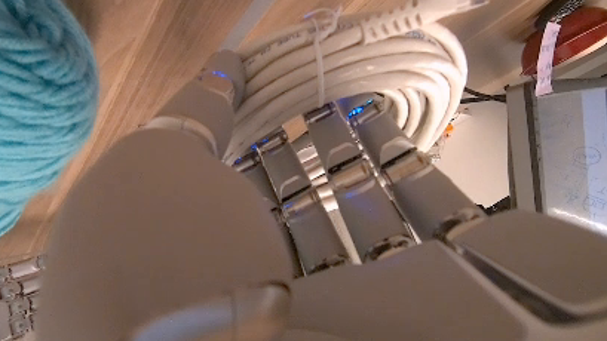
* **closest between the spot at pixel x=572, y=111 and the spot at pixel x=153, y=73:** the spot at pixel x=153, y=73
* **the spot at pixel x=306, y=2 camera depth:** 27.8 cm
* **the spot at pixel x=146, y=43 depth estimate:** 23.1 cm
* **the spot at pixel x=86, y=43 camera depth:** 15.1 cm
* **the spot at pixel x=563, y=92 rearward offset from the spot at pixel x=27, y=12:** 44.2 cm
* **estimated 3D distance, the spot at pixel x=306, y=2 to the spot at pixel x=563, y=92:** 46.9 cm
